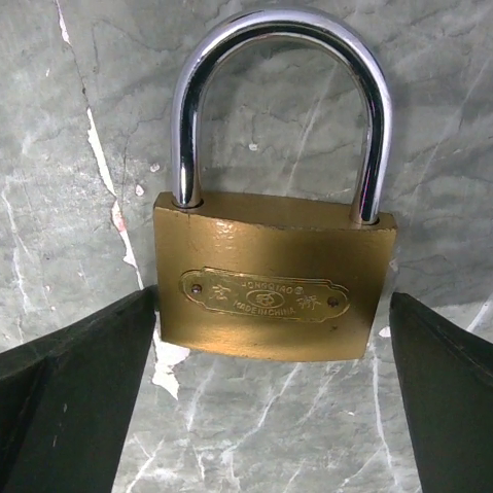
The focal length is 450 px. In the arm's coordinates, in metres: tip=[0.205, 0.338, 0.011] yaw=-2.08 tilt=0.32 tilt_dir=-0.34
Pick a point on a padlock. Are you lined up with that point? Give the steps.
Padlock: at (271, 261)
Where the gripper would land: (269, 300)
Error right in the picture ≈ 0.002 m
Error up in the picture ≈ 0.025 m
Picture right, in the arm's axes = (cos(yaw), sin(yaw)) = (cos(-2.08), sin(-2.08)) = (-0.487, -0.873)
Picture up, in the arm's axes = (-sin(yaw), cos(yaw)) = (0.873, -0.487)
Move = error right × picture right + error up × picture up = 0.002 × (-0.487, -0.873) + 0.025 × (0.873, -0.487) = (0.021, -0.014) m
New position = tip + move = (0.205, 0.338) + (0.021, -0.014) = (0.226, 0.324) m
Length of the move = √(0.021² + (-0.014)²) = 0.025 m
Lined up (within 0.02 m)? 0.025 ≥ 0.02, so no
